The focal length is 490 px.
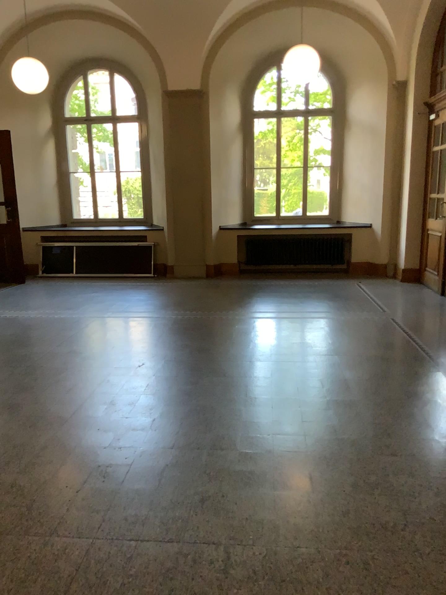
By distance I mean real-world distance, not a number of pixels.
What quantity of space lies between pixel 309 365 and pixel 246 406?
39.8 inches

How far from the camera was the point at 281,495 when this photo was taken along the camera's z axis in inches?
97.4

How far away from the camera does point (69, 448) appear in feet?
9.70

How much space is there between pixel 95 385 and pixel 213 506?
1839 mm

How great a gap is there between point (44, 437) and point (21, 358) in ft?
5.69

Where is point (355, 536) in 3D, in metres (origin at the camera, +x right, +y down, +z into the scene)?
(0.58, 1.07, 2.15)

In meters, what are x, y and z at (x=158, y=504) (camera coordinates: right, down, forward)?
(-0.31, 1.05, 2.42)

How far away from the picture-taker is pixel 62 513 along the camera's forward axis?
92.6 inches

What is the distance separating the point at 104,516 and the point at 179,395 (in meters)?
1.45

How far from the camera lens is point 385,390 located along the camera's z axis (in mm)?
3719

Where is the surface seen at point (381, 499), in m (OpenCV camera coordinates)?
(0.77, 1.02, 2.40)

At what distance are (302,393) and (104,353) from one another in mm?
2026

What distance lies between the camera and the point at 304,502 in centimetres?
241

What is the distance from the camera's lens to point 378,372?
4.10m

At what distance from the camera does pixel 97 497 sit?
2.47m

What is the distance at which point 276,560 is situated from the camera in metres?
2.04

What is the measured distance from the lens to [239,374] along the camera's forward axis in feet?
13.6
